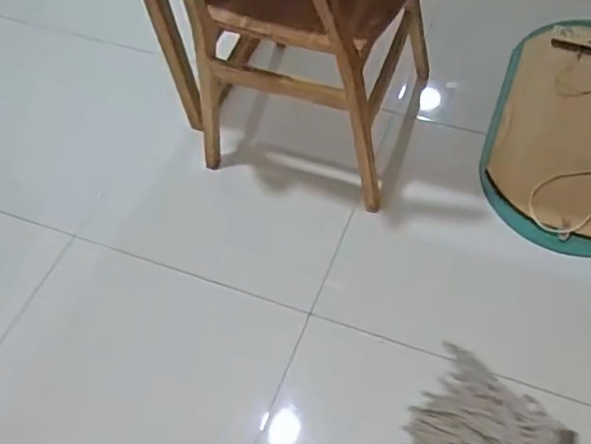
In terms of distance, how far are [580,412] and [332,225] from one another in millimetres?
657

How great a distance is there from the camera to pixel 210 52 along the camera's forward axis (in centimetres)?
130.3

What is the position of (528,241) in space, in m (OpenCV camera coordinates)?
(0.534, 0.045, 1.415)

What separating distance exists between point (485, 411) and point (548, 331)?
256 millimetres

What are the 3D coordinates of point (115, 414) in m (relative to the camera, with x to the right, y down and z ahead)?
(-0.420, 0.450, 1.558)

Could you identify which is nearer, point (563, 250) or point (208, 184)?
point (563, 250)

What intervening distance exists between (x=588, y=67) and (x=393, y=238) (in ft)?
2.39

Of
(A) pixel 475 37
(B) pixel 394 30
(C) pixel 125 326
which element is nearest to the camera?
(B) pixel 394 30

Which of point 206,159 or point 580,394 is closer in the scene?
point 580,394

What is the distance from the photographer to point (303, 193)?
5.061ft

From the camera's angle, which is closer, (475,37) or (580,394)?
(580,394)

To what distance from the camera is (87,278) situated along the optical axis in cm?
152.3

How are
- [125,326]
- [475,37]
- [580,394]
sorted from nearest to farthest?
[580,394], [125,326], [475,37]

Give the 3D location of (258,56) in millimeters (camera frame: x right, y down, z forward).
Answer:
(-105, -468, 1772)

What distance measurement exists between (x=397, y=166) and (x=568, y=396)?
25.84 inches

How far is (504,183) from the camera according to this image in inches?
58.60

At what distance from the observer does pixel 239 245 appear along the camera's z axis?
1.52 metres

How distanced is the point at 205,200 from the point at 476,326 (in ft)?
2.33

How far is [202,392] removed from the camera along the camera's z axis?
4.994ft

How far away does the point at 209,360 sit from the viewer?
4.896 ft

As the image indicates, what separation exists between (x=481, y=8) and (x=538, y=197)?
0.72 metres

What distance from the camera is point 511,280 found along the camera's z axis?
1.40 meters

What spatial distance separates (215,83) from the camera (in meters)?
1.41
